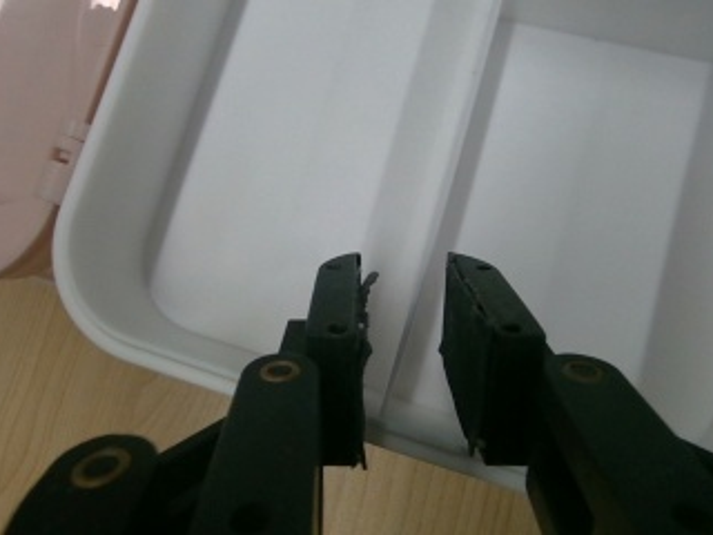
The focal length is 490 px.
what's the gap in depth from point [45, 23] to point [154, 386]
(in mm)
=> 65 millimeters
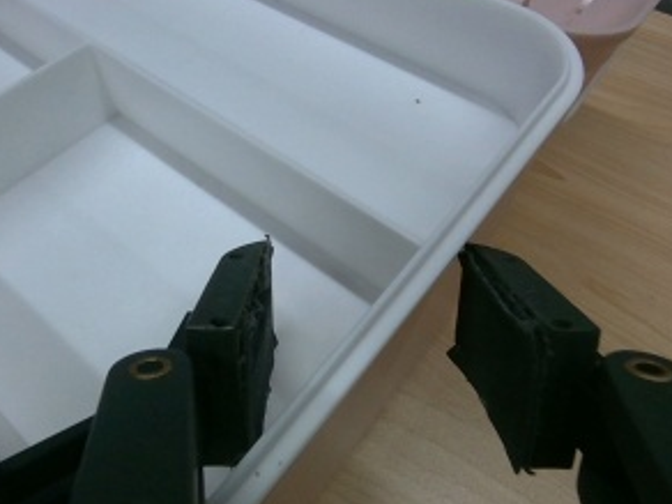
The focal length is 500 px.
what's the gap in depth from point [617, 420] to point [564, 169]
(in mm)
=> 213 millimeters
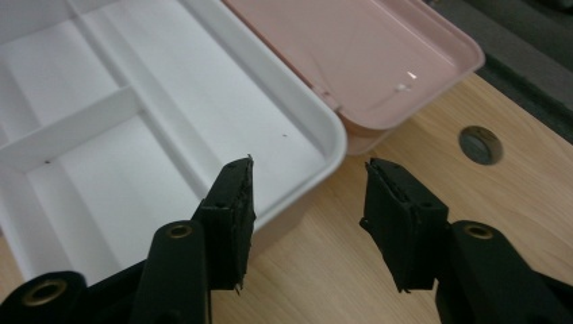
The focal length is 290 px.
what's the gap in depth from point [189, 230] to point [510, 24]
(in mm)
=> 1270 millimeters
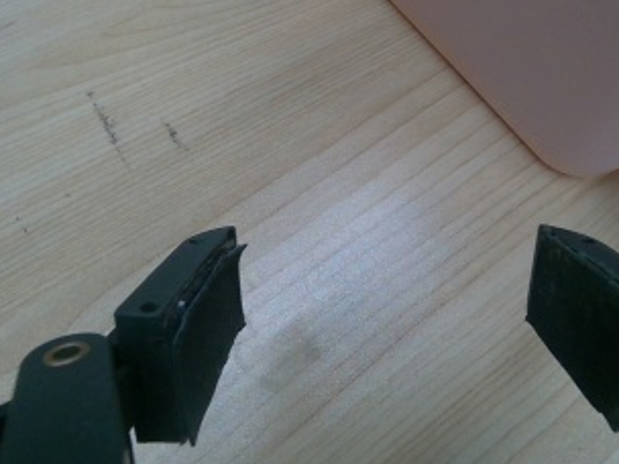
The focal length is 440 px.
what's the gap in depth from point [147, 424] to point [186, 133]
(in mm)
=> 105 millimeters
